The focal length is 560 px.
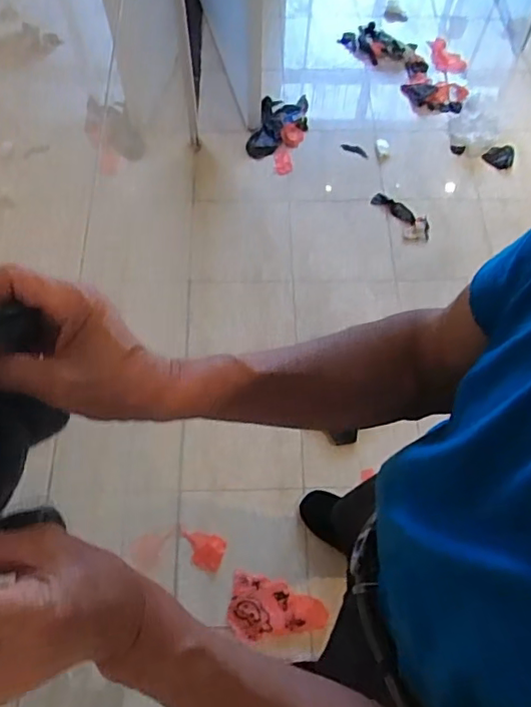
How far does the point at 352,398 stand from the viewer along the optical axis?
39.4cm

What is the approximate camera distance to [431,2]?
189.6 cm

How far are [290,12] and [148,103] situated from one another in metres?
0.653

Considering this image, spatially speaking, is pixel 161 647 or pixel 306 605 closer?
pixel 161 647

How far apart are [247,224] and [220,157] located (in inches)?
12.20

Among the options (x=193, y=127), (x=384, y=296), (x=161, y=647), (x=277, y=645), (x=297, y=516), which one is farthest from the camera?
(x=193, y=127)

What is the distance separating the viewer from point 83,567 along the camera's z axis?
0.299m

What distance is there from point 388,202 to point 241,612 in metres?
1.138

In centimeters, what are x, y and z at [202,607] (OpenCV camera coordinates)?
(-13.6, 55.2, 122.6)

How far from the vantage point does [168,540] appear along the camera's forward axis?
1.291 metres

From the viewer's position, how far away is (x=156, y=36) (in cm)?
186.4

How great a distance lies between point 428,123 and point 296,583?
1360 millimetres

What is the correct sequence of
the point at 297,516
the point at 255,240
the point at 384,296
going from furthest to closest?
1. the point at 255,240
2. the point at 384,296
3. the point at 297,516

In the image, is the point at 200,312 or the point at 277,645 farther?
the point at 200,312

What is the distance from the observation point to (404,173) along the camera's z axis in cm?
167.0

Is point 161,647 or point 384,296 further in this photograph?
point 384,296

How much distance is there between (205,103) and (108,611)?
1.958 m

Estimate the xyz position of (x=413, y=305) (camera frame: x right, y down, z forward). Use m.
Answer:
(0.383, -0.123, 1.464)

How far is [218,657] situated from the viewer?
1.040 ft

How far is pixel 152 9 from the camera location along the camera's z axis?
5.919 ft

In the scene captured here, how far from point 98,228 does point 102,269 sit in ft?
0.499

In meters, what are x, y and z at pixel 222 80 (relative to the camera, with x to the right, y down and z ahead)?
(-0.155, -0.992, 2.050)

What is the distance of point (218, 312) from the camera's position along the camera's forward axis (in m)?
1.575
